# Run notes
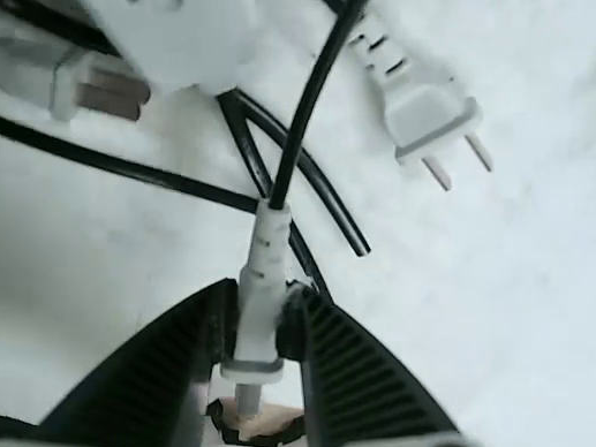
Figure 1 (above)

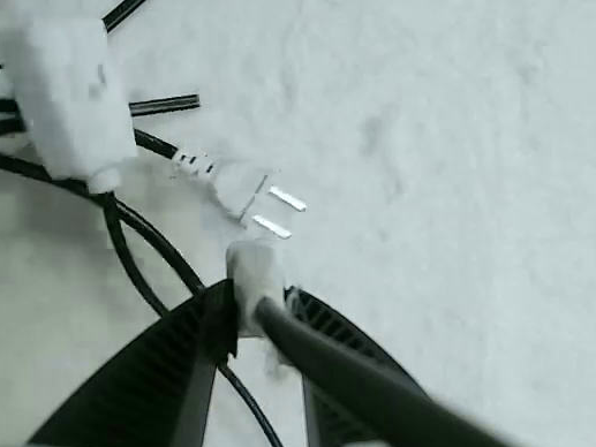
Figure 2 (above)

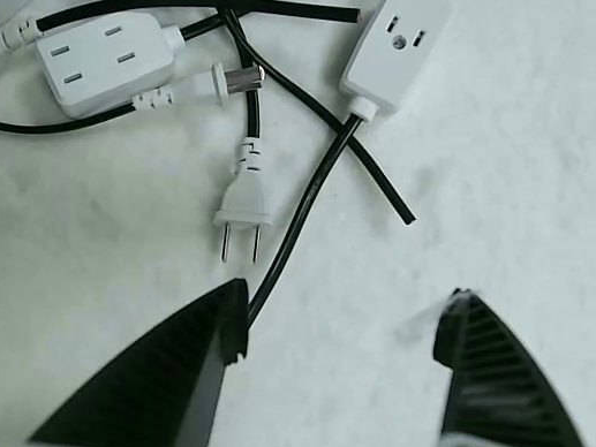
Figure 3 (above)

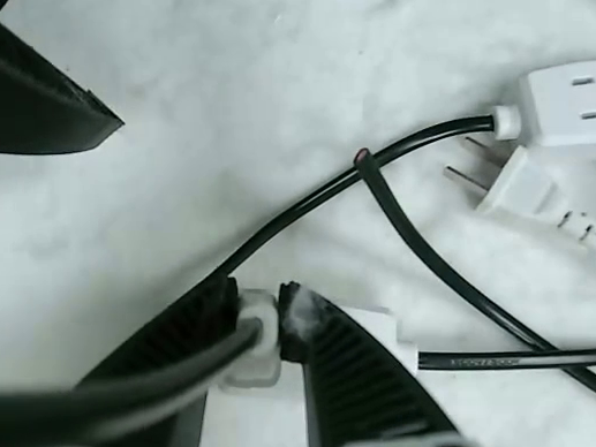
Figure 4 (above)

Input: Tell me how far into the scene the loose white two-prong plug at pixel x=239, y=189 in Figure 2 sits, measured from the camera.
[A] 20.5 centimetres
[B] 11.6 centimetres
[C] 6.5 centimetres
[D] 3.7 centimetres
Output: [A] 20.5 centimetres
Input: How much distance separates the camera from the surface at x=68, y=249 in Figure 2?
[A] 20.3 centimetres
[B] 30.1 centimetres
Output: [A] 20.3 centimetres
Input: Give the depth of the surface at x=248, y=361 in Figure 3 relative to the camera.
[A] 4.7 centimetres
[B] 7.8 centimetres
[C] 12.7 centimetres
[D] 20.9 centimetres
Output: [D] 20.9 centimetres
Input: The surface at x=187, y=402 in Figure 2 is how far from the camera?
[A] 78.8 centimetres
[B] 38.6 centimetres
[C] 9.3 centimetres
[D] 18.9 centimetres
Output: [C] 9.3 centimetres
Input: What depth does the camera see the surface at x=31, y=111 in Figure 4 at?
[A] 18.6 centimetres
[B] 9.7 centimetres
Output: [B] 9.7 centimetres
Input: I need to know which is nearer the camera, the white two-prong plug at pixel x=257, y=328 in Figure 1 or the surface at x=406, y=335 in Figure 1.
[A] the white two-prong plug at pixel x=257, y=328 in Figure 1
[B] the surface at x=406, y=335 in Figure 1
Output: [A] the white two-prong plug at pixel x=257, y=328 in Figure 1
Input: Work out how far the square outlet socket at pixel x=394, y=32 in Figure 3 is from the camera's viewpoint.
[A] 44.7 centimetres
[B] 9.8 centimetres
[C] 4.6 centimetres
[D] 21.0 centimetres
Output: [D] 21.0 centimetres
